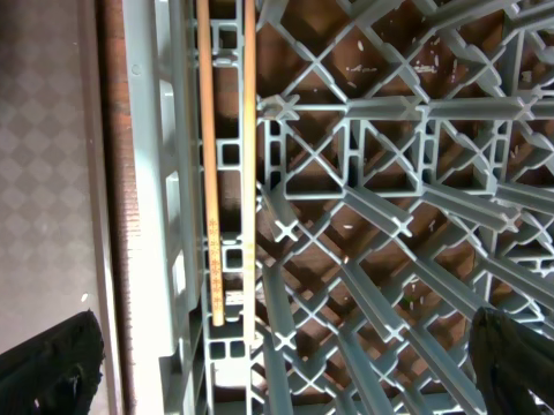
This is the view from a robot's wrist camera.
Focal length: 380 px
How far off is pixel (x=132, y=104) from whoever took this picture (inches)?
5.4 in
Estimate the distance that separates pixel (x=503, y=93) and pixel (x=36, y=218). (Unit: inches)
12.1 in
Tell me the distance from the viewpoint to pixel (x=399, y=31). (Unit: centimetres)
23.4 cm
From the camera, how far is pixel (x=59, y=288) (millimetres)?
249 mm
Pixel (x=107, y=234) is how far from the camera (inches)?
9.6 in
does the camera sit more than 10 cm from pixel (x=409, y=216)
yep
